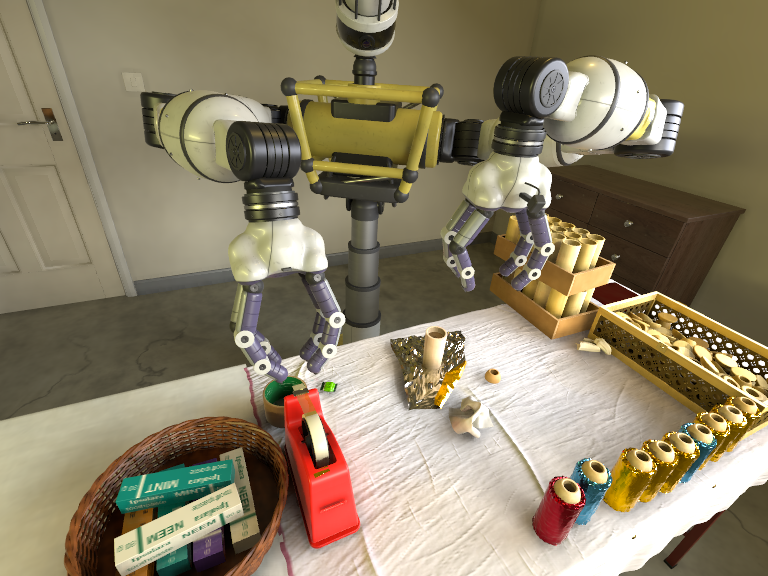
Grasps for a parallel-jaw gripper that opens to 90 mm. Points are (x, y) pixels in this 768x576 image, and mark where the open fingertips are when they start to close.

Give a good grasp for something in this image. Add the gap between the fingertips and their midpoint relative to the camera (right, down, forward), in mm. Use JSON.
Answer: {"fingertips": [[480, 374], [505, 382]], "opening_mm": 56, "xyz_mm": [247, 206, 867]}

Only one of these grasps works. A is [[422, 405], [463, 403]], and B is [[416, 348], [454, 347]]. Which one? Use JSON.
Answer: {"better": "B", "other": "misses"}

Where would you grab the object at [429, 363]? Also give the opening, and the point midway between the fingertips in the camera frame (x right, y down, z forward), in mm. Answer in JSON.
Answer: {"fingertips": [[421, 348], [448, 346]], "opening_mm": 64, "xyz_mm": [115, 134, 859]}

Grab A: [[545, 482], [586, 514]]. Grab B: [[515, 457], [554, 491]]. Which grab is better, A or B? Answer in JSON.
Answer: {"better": "A", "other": "finger_hits_object"}

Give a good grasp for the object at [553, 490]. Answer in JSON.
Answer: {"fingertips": [[539, 484], [588, 518]]}

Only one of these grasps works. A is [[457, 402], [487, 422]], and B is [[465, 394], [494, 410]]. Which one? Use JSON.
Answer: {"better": "A", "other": "slips"}

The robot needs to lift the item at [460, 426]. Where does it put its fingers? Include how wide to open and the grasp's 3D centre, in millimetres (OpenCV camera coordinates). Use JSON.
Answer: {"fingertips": [[455, 408], [484, 425]], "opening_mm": 66, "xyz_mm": [171, 256, 761]}

